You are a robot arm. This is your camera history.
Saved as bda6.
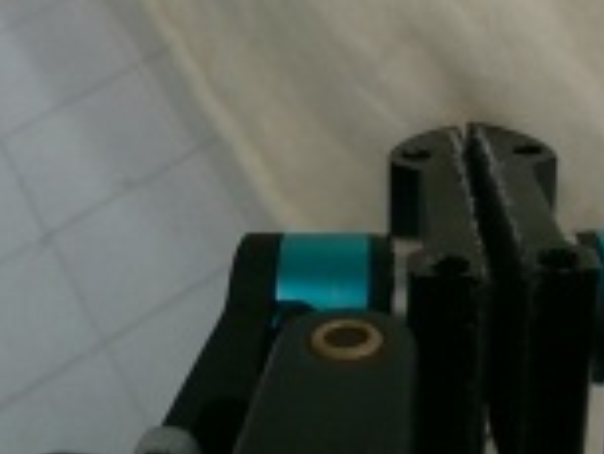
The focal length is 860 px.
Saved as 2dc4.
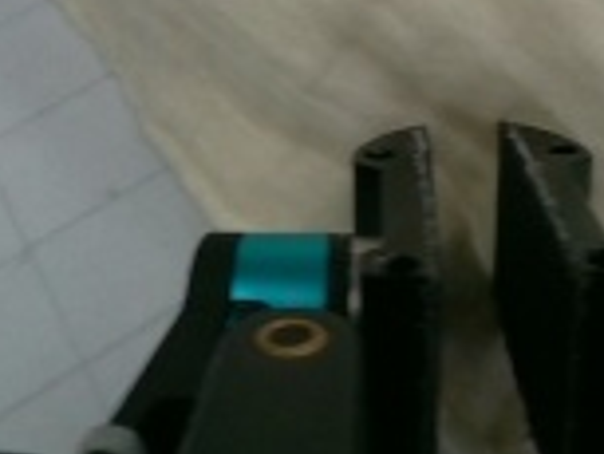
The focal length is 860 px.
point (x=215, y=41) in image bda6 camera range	120mm
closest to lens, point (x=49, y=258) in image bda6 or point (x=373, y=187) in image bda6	point (x=373, y=187) in image bda6
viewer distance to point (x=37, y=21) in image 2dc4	139mm
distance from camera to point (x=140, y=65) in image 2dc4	125mm
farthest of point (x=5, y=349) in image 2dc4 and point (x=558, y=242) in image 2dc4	point (x=5, y=349) in image 2dc4
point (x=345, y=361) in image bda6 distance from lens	66mm
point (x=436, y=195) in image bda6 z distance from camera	84mm
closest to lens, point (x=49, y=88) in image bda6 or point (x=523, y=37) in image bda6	point (x=523, y=37) in image bda6
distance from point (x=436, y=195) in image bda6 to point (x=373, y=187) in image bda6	20mm
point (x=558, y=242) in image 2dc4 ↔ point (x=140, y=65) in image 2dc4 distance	74mm
